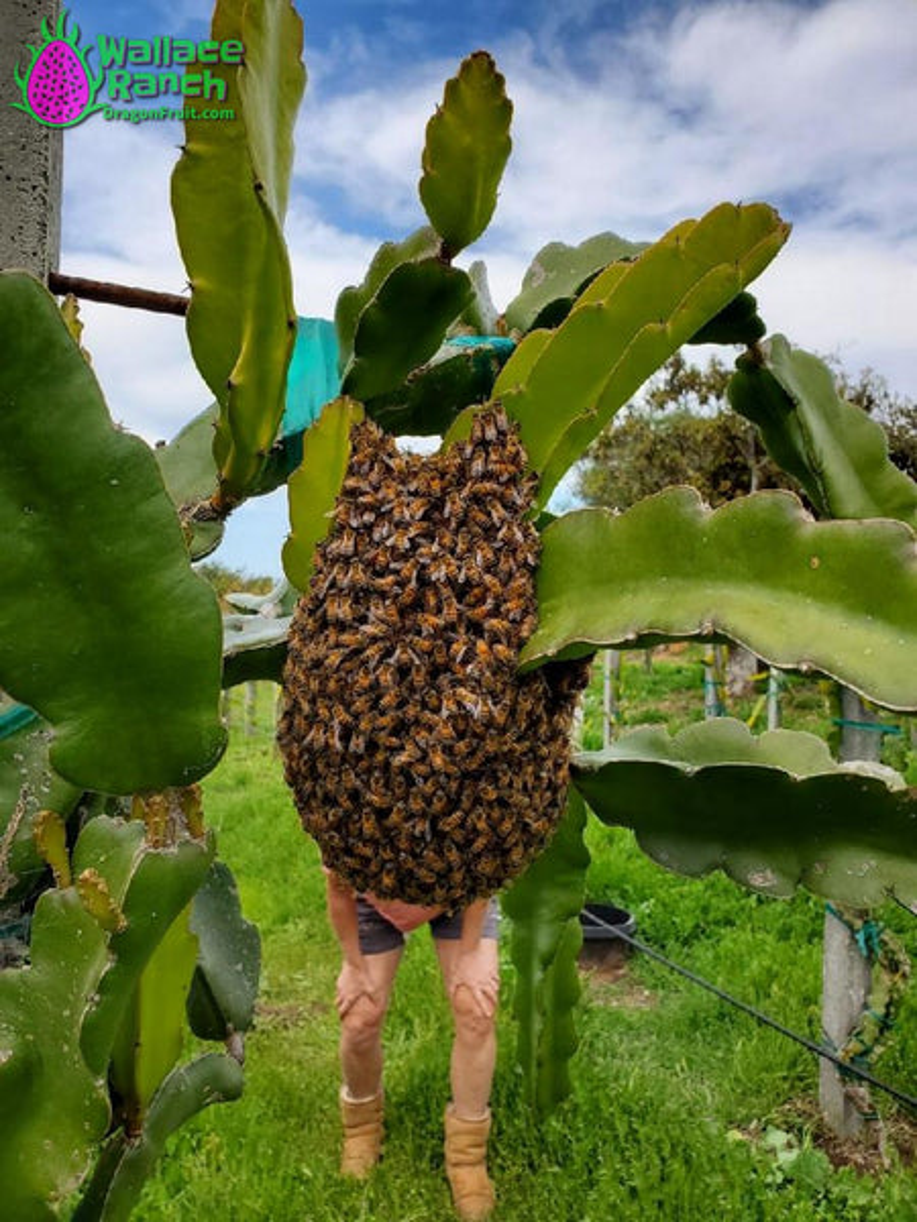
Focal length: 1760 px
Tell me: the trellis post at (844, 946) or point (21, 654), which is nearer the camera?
point (21, 654)
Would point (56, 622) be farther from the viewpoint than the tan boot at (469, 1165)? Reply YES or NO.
NO
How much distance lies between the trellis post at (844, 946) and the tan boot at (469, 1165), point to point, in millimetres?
around 1051mm
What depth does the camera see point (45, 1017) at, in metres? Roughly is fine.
around 2.27m
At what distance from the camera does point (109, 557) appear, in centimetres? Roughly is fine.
around 217cm
